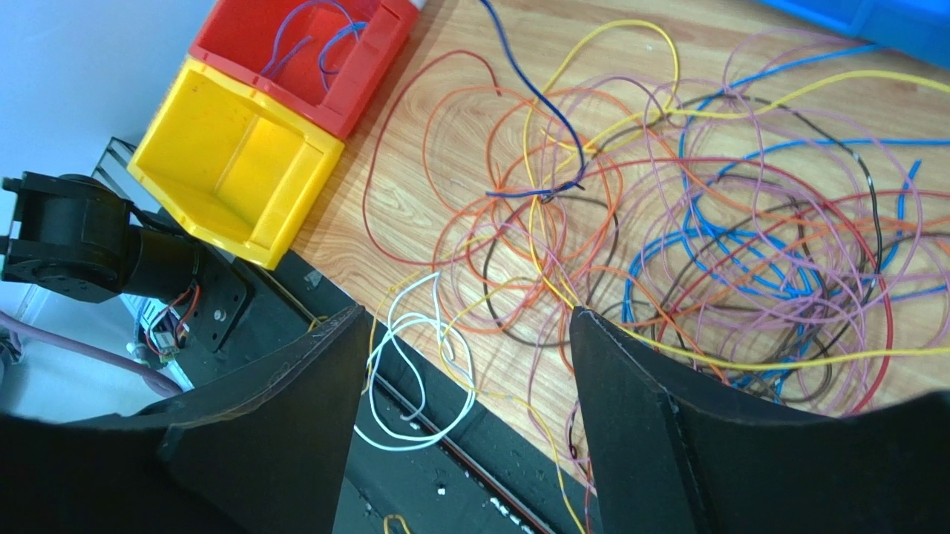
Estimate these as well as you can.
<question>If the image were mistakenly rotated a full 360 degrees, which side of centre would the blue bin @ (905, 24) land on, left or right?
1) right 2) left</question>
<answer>1)</answer>
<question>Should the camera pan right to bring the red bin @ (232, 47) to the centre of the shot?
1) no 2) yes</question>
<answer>1)</answer>
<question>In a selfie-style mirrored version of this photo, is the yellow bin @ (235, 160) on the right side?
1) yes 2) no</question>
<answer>1)</answer>
